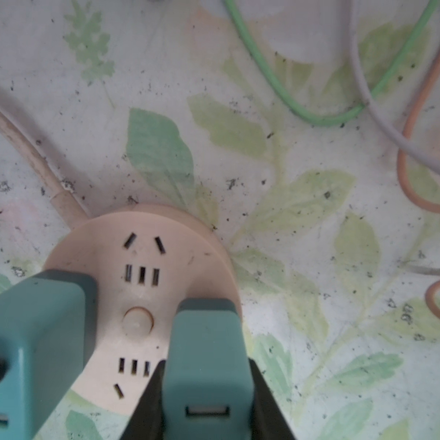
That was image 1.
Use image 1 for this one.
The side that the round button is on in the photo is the left.
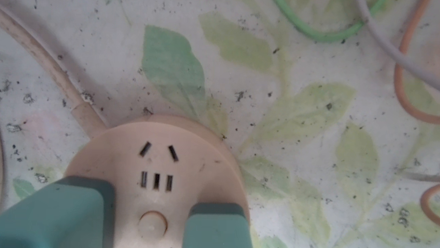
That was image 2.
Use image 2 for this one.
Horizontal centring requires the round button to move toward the right.
